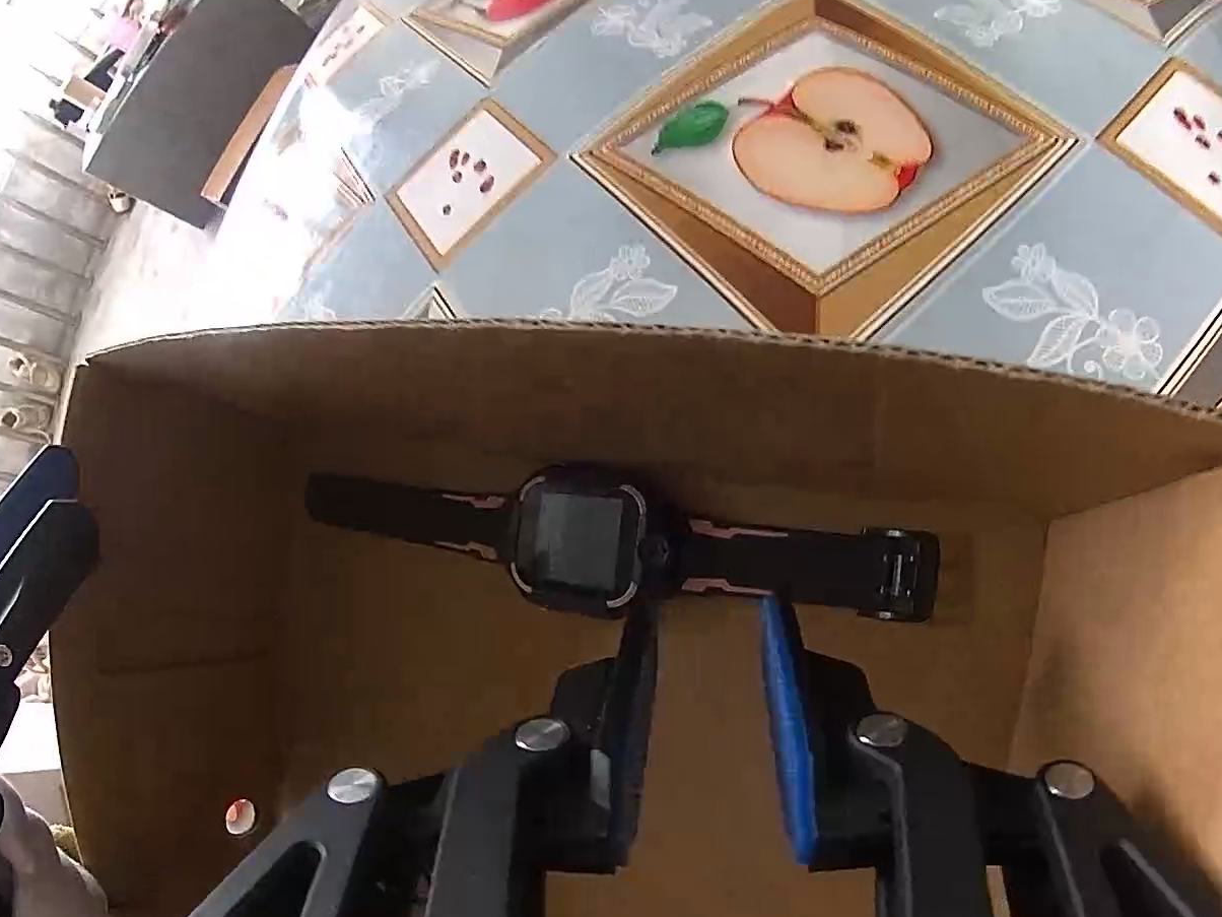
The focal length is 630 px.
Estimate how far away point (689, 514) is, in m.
0.18
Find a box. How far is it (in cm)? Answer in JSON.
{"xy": [245, 647], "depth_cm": 20.6}
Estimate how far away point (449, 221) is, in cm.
22.8
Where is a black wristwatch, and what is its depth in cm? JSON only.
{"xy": [584, 537], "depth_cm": 16.6}
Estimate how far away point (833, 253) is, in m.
0.18
